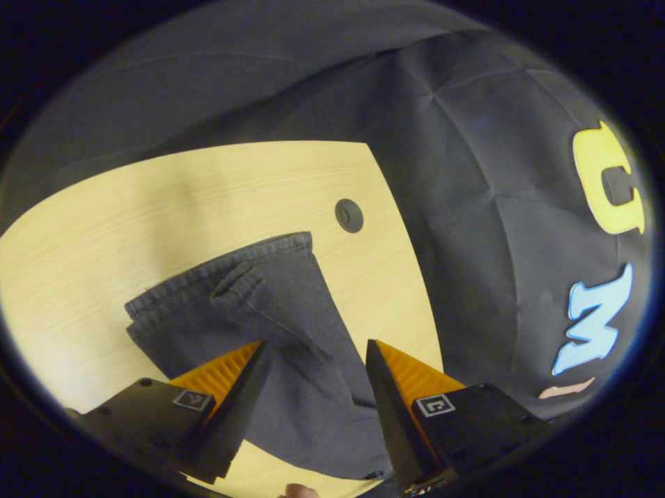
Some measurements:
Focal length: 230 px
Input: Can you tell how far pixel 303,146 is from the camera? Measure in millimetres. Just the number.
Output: 336
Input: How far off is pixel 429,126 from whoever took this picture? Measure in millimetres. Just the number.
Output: 534
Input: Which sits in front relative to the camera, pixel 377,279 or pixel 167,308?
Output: pixel 167,308
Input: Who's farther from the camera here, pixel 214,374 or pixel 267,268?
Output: pixel 267,268
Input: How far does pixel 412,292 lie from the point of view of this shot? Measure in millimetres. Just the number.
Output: 457
